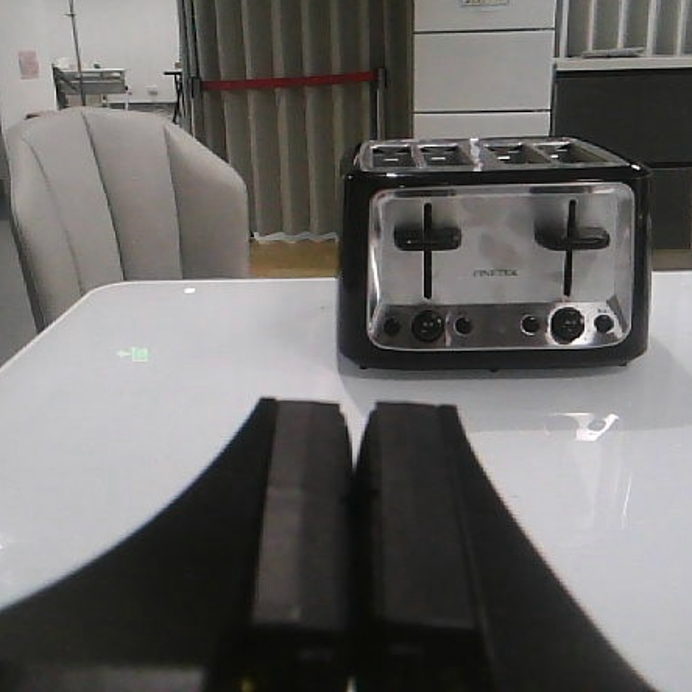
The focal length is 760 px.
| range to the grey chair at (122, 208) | 1620 mm |
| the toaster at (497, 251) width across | 251 mm |
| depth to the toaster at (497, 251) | 622 mm |
